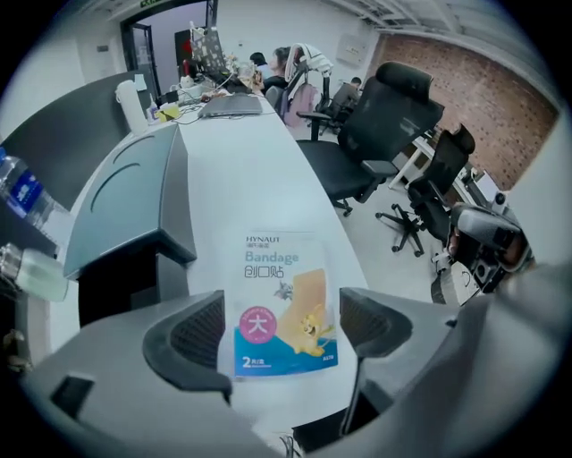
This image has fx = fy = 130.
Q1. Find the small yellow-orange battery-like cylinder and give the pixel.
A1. small yellow-orange battery-like cylinder not visible

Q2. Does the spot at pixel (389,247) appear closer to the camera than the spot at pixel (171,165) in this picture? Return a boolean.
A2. false

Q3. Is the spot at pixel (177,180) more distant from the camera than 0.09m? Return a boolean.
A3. true

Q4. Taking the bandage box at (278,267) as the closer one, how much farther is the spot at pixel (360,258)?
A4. around 0.891m

